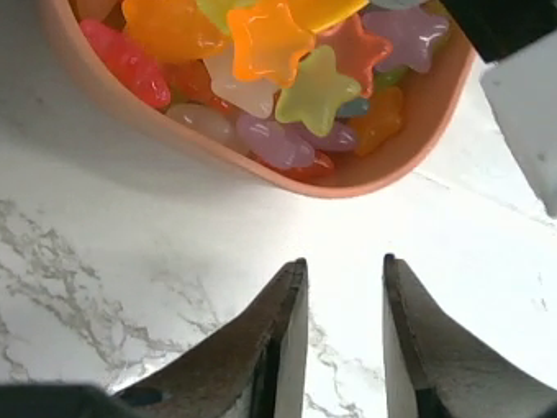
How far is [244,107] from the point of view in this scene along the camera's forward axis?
0.15m

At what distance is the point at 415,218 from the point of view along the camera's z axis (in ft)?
0.69

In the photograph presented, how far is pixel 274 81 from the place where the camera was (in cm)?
14.6

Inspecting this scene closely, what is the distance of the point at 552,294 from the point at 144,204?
0.16 metres

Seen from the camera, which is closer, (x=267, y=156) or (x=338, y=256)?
(x=267, y=156)

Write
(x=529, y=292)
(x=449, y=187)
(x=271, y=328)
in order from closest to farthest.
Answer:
(x=271, y=328)
(x=449, y=187)
(x=529, y=292)

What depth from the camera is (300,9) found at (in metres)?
0.14

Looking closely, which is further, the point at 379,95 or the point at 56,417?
the point at 379,95

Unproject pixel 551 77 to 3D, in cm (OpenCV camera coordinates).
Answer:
(3.6, -1.7, 8.1)

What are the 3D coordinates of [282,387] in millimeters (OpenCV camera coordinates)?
(1, 30, 110)

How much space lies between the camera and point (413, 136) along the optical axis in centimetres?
16.0

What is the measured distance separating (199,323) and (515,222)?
123mm

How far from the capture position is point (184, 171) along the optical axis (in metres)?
0.18

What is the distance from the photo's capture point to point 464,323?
22.5 cm

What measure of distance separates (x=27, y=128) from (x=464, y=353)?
118 mm

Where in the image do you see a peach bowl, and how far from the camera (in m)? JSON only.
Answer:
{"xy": [308, 169], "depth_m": 0.156}

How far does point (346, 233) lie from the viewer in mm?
201

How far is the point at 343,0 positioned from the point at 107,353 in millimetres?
107
